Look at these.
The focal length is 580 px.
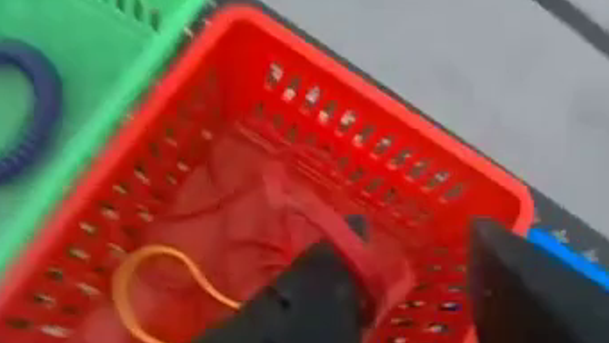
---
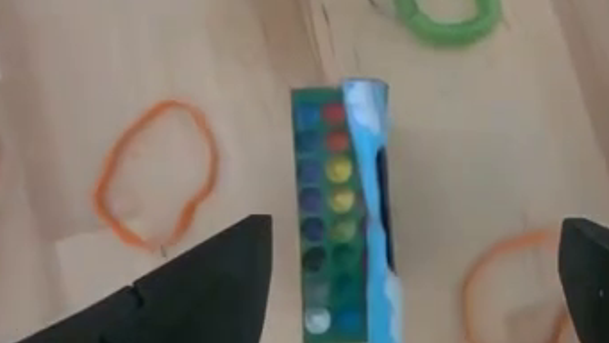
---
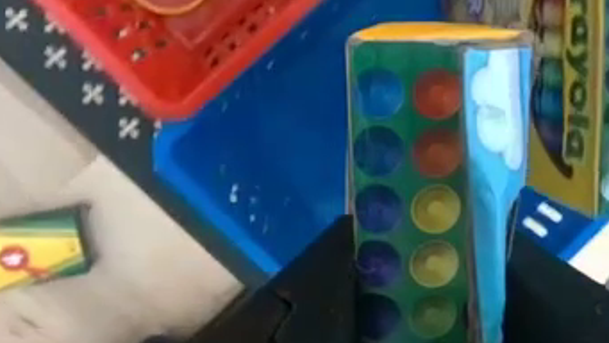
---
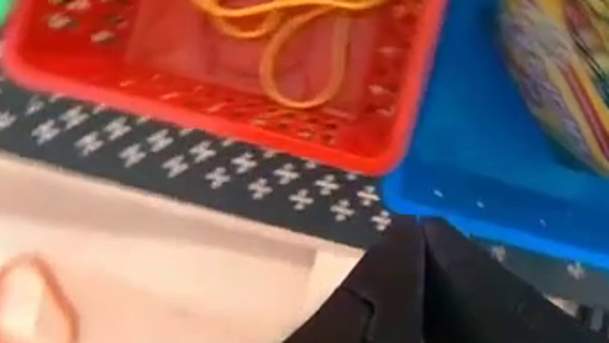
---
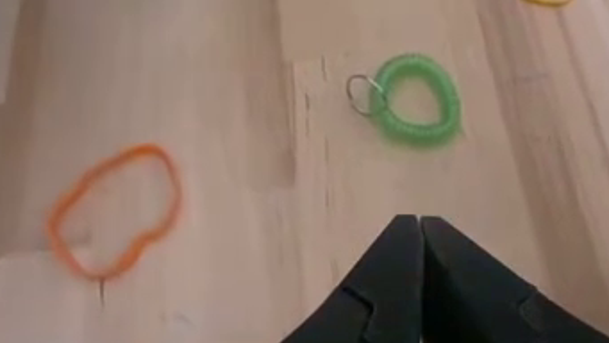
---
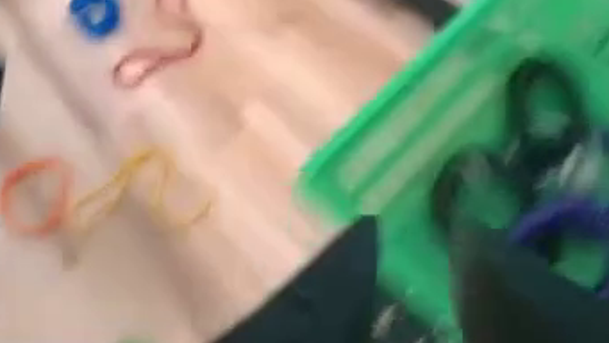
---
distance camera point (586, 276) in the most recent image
The camera is 8.0 inches from point (586, 276) in the most recent image.
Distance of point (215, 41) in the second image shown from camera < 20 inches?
yes
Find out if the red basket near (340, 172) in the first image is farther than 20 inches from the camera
no
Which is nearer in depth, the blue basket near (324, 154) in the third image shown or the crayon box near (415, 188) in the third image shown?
I'd say the crayon box.
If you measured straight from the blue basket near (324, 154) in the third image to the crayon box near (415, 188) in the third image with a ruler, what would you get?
About 6.0 inches apart.
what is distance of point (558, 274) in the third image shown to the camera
Around 3.0 inches.
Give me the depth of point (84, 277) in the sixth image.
About 16.8 inches from the camera.
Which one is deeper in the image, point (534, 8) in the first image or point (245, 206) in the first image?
Probably point (534, 8) in the first image.
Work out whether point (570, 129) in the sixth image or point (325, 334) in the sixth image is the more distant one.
Point (570, 129) in the sixth image is farther.
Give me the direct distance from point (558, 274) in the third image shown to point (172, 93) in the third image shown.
Just about 4.2 inches.
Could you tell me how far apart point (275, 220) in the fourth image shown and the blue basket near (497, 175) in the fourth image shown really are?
~3.5 inches
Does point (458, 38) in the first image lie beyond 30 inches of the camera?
yes
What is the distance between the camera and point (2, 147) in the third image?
About 13.1 inches.
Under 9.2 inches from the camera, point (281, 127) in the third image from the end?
yes
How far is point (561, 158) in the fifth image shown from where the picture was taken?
The camera is 11.2 inches from point (561, 158) in the fifth image shown.
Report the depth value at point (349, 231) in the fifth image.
Depth: 10.6 inches.
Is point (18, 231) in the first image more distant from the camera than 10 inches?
no
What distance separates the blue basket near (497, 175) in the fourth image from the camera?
Roughly 8.8 inches from the viewpoint.
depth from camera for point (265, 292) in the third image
2.9 inches, roughly.
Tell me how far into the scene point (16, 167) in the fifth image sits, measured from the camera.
About 11.3 inches.
